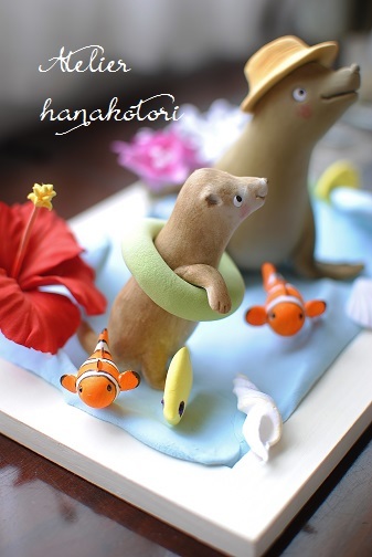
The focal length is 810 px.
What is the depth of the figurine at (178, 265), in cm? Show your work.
Endpoints: (209, 167), (155, 389)
Actual size: about 12.0 cm
Size in the image = sqrt((209 - 155)^2 + (389 - 167)^2) = 228 px
Distance = focal length * actual size / size in the image = 810 * 12.0 / 228 = 42.6 cm
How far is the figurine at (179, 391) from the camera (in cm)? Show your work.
Endpoints: (185, 346), (171, 425)
Actual size: about 4.1 cm
Size in the image = sqrt((185 - 171)^2 + (425 - 346)^2) = 80 px
Distance = focal length * actual size / size in the image = 810 * 4.1 / 80 = 41.5 cm
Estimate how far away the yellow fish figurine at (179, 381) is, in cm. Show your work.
Endpoints: (186, 346), (170, 425)
Actual size: about 4.1 cm
Size in the image = sqrt((186 - 170)^2 + (425 - 346)^2) = 81 px
Distance = focal length * actual size / size in the image = 810 * 4.1 / 81 = 41.0 cm
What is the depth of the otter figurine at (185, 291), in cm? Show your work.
Endpoints: (207, 167), (155, 389)
Actual size: about 12.0 cm
Size in the image = sqrt((207 - 155)^2 + (389 - 167)^2) = 228 px
Distance = focal length * actual size / size in the image = 810 * 12.0 / 228 = 42.6 cm
